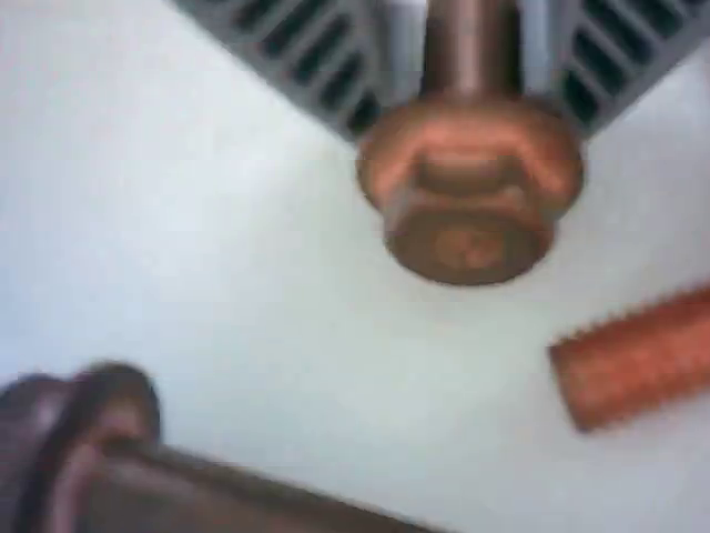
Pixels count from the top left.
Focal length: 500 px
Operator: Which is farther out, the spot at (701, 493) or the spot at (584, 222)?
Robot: The spot at (584, 222).
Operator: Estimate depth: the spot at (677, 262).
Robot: 10.4 cm.
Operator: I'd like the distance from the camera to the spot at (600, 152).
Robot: 11.9 cm.
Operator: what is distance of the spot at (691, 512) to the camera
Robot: 8.5 cm.
